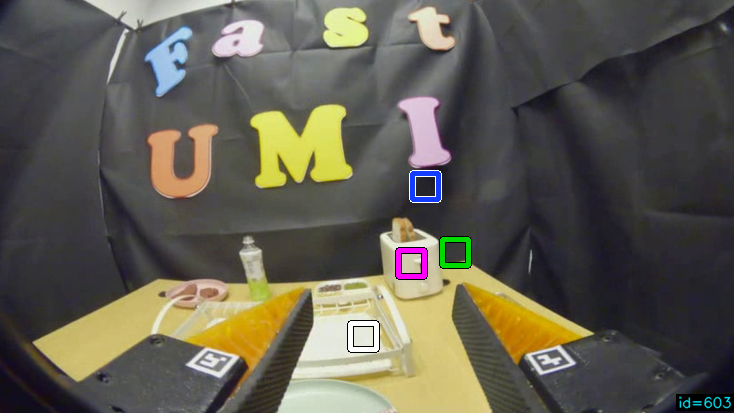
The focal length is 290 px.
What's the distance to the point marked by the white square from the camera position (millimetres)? The distance from the camera to the point marked by the white square is 530 millimetres.
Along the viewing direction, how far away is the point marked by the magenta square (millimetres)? The distance between the lens and the point marked by the magenta square is 671 millimetres.
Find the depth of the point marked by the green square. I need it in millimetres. In this image, the depth of the point marked by the green square is roughly 1050 millimetres.
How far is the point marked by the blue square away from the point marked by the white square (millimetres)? The distance separating the point marked by the blue square and the point marked by the white square is roughly 671 millimetres.
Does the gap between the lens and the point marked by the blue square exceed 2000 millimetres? no
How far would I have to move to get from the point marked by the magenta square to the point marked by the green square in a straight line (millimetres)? The distance of the point marked by the magenta square from the point marked by the green square is about 445 millimetres.
